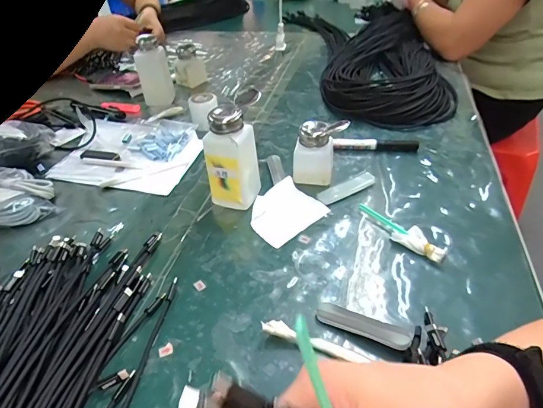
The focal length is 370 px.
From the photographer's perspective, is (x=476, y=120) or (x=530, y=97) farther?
(x=530, y=97)

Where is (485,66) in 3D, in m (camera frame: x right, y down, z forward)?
(0.612, -0.392, 1.054)

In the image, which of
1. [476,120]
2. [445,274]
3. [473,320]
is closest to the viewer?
[473,320]

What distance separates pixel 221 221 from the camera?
0.472 metres

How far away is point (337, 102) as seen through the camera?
67.3cm

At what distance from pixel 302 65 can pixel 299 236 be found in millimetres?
574

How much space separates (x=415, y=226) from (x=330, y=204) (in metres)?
0.107

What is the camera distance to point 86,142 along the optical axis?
0.638m

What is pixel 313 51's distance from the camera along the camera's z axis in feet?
3.168

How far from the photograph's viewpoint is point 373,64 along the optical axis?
0.831m

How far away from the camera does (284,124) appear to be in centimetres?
66.3

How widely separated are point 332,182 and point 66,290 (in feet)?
1.144

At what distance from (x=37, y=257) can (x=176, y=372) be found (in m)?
0.224

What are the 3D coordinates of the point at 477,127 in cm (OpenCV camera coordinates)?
(33.5, -12.4, 60.0)

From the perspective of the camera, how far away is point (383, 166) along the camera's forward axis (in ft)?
1.767

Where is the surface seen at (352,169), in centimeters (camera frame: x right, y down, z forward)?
(11.8, -5.0, 53.9)

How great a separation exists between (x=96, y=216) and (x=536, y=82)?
1.201 meters

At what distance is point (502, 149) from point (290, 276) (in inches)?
41.26

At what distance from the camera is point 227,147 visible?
423 mm

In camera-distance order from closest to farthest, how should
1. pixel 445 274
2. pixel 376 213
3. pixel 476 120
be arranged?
pixel 445 274, pixel 376 213, pixel 476 120

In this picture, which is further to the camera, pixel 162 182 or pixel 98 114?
pixel 98 114

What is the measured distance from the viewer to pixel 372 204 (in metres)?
0.470
